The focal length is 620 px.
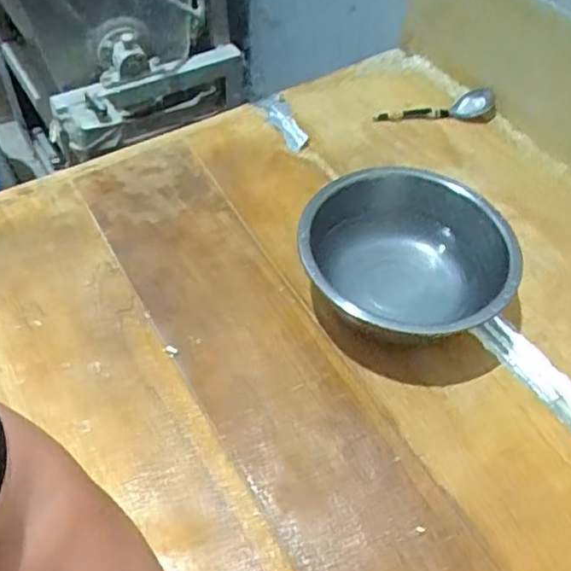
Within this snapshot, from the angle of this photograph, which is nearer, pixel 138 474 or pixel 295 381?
pixel 138 474

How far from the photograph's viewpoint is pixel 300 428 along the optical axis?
0.569m

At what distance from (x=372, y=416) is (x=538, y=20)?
514mm

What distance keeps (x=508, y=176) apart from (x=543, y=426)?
34.3 centimetres

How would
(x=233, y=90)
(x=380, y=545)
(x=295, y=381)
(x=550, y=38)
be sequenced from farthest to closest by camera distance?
1. (x=233, y=90)
2. (x=550, y=38)
3. (x=295, y=381)
4. (x=380, y=545)

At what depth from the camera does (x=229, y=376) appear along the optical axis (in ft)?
1.972

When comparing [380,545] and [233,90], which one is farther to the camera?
[233,90]

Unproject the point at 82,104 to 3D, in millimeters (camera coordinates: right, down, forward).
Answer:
(-374, -333, 1146)

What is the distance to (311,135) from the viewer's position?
2.617 ft

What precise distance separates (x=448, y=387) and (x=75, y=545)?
16.30 inches

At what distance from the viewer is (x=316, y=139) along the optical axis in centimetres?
79.7

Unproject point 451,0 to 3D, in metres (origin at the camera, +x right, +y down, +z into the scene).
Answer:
(0.223, -0.382, 0.840)

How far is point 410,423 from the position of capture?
577 mm

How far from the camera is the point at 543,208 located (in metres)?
0.764

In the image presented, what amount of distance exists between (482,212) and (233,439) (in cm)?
32.0

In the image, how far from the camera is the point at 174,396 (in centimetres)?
59.0

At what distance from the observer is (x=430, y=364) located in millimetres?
610

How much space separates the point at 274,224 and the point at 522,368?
0.307 m

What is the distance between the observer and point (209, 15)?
136.1 cm

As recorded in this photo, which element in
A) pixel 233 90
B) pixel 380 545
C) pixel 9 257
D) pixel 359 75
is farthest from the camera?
pixel 233 90

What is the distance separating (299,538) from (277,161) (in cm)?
45.1

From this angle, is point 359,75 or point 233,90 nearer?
point 359,75

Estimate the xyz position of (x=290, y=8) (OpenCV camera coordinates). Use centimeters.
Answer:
(0.9, -50.7, 114.3)
